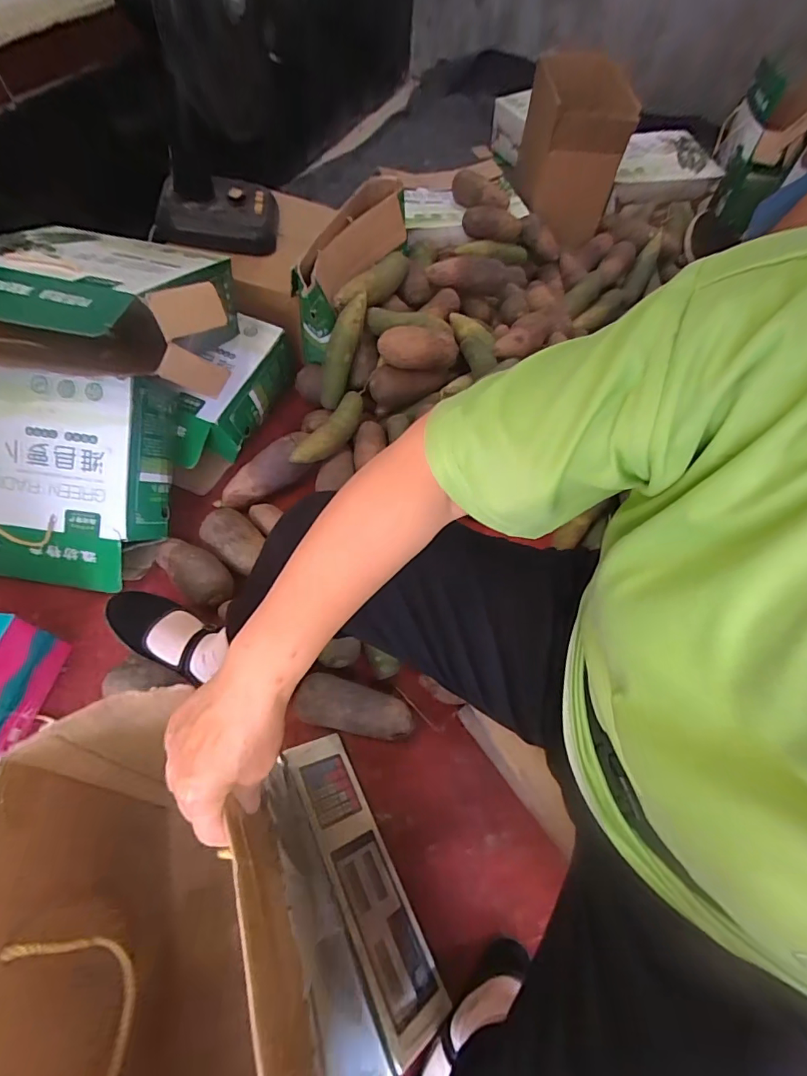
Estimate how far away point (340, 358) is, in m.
0.888
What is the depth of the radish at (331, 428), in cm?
89.7
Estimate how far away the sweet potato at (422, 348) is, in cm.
91.6
